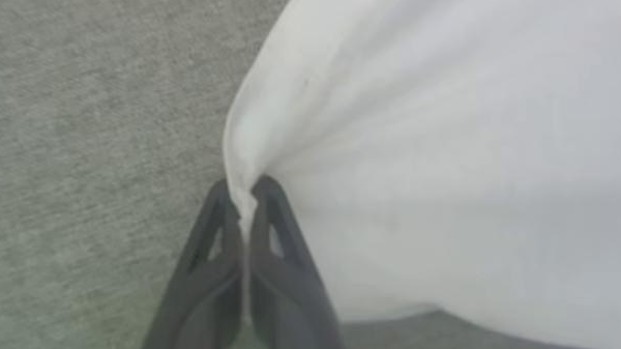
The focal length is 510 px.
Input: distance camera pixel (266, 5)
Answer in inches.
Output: 4.7
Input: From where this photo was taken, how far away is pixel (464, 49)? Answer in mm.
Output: 118
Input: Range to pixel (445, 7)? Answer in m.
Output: 0.119
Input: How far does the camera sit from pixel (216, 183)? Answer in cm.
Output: 10.6
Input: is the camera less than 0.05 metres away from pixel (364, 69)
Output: no
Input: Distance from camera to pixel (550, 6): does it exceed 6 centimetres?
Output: yes
